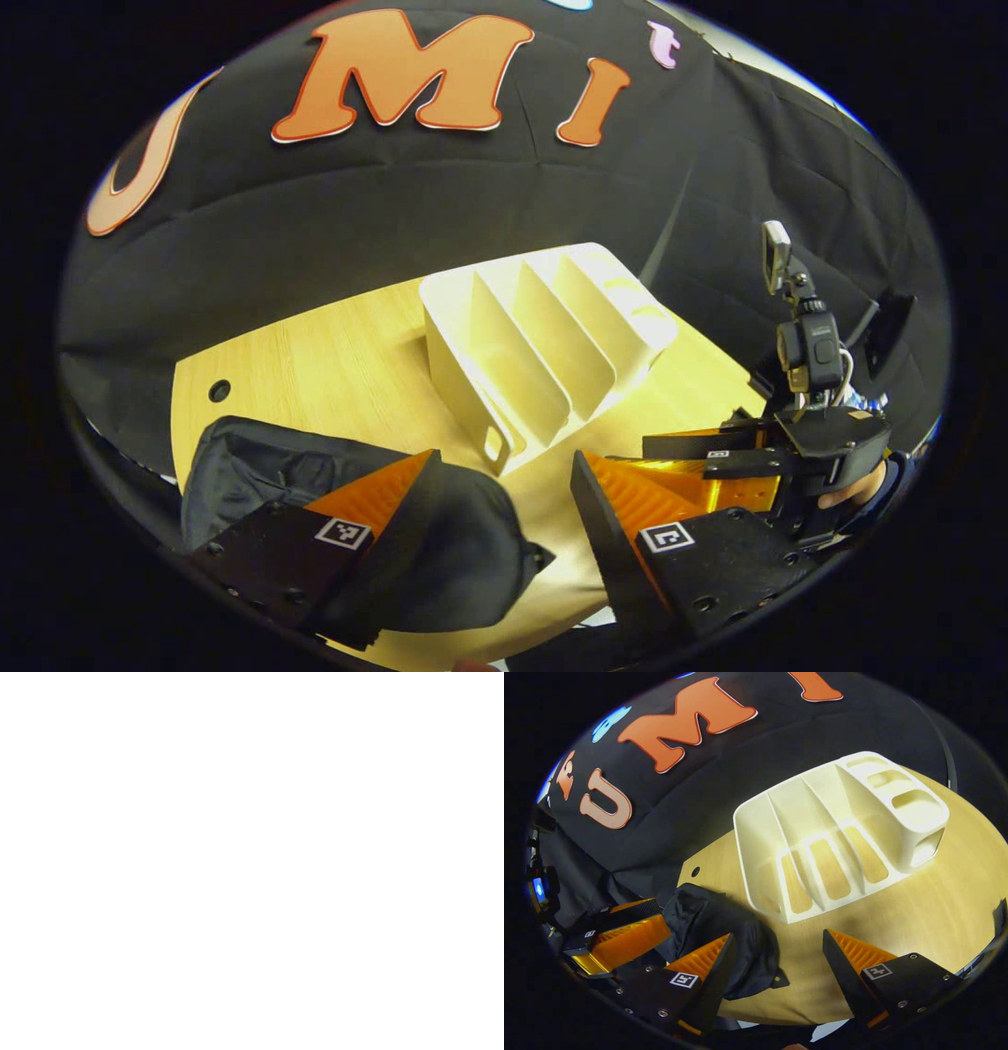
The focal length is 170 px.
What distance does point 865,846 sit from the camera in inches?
12.07

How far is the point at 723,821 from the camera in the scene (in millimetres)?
627

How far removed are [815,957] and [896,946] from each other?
0.148m

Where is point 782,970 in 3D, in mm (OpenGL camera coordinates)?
(47, -245, -266)

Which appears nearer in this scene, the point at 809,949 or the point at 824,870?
the point at 809,949

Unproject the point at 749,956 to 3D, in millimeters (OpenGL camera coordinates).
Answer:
(-16, -201, -271)

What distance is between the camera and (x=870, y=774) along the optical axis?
0.208m

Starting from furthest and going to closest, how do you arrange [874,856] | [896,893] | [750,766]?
[750,766]
[874,856]
[896,893]

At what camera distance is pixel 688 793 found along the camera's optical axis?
502mm

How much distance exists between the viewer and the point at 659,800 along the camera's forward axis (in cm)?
50.2

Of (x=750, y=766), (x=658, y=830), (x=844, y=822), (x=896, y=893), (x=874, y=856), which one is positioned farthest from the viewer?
(x=658, y=830)

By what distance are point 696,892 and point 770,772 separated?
18.59 inches

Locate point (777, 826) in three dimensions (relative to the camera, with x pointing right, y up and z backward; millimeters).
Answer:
(47, 90, -374)

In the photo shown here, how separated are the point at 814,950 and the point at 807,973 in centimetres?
5.4

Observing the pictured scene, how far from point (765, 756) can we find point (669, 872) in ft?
2.438

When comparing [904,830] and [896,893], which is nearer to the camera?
[904,830]

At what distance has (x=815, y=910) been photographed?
30.2 centimetres

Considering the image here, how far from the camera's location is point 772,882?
0.342 metres

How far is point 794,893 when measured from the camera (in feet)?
1.146

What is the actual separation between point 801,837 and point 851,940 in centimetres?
33.9

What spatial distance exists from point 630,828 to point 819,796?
28.41 inches

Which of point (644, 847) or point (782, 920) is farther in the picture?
point (644, 847)

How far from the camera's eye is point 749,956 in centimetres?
27.1
